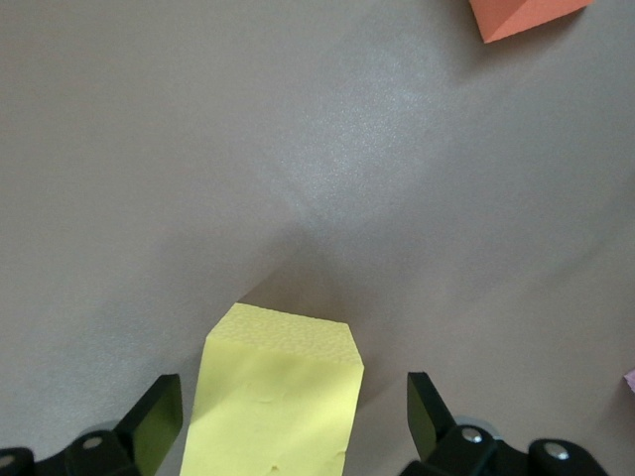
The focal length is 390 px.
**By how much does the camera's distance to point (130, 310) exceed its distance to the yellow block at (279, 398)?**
Compared with the yellow block at (279, 398), point (130, 310) is farther from the lens by 5.7 cm.

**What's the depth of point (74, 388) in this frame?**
Point (74, 388) has a depth from the camera of 19.7 cm.

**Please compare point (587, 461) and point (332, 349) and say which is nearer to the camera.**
The nearer to the camera, of point (587, 461) and point (332, 349), is point (587, 461).

